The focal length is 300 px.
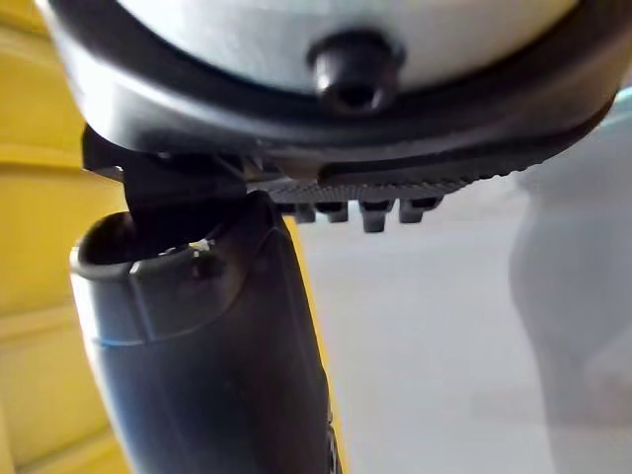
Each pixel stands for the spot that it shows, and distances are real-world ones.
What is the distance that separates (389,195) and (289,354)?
0.146 feet

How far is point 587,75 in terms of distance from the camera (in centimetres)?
4.4

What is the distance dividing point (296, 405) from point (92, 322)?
0.04 meters

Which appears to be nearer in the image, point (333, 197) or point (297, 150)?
point (297, 150)

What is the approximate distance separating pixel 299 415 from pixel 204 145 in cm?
6.1

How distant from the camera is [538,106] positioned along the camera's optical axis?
0.05 metres

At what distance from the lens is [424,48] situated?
0.212 feet

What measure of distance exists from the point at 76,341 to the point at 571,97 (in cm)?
16.2

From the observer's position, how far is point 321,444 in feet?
0.25

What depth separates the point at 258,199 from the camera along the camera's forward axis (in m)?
0.06

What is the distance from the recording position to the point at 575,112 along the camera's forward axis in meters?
0.05

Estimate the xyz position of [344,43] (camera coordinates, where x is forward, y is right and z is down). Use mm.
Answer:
(65, 5, -43)

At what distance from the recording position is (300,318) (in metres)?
0.07

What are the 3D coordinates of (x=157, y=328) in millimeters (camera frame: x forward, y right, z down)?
(54, -30, 16)

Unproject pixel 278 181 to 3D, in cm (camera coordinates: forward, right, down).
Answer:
(6.3, -0.9, -1.3)

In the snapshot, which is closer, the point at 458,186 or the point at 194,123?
the point at 194,123

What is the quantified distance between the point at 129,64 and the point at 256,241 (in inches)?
1.36

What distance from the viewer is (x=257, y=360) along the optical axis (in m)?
0.06

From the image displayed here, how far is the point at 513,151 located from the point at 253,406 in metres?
0.07

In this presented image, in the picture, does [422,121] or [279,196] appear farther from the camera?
[279,196]

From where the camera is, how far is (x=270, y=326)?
0.204ft
